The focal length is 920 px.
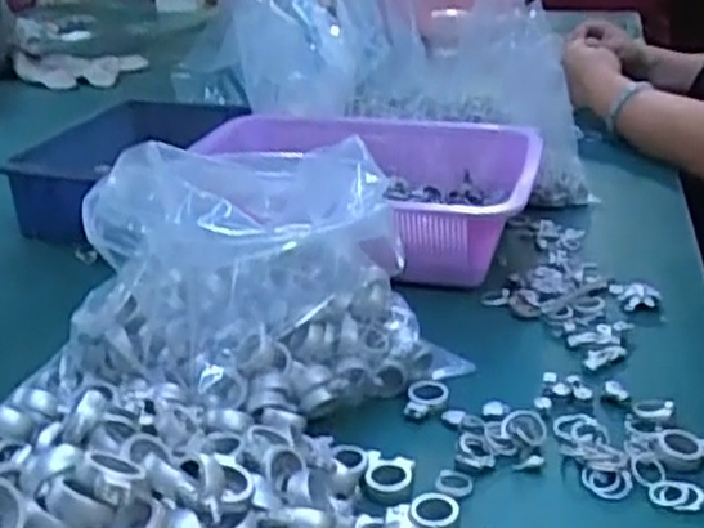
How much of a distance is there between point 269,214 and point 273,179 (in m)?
0.03

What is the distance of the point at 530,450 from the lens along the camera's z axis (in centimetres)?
52.7

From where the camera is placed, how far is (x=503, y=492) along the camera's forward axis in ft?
1.65

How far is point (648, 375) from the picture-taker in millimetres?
595

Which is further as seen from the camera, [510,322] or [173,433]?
[510,322]

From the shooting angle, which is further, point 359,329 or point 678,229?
point 678,229

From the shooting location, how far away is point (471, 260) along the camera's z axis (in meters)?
0.69

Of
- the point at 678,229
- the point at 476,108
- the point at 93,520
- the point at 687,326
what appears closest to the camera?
the point at 93,520

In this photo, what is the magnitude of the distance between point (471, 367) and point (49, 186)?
0.42 meters

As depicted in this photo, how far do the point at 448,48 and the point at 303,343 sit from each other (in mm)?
843

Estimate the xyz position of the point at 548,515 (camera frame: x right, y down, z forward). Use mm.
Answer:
(105, 134, 487)

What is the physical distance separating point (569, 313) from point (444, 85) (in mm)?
407

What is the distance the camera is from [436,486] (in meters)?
0.51

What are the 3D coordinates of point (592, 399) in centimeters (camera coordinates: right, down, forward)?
(14.9, 8.4, 56.7)

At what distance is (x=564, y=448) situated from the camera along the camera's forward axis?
1.728 ft

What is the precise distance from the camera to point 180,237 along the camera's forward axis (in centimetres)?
47.6

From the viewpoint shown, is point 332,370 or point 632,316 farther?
point 632,316

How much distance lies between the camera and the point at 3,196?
92.1 centimetres

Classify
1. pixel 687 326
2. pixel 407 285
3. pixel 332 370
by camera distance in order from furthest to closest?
1. pixel 407 285
2. pixel 687 326
3. pixel 332 370

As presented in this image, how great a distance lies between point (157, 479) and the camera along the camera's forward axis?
0.37 meters

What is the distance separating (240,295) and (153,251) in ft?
0.37

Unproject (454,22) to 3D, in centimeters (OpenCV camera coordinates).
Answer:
(14.3, -33.6, 127.8)

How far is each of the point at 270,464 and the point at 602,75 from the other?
68.3cm
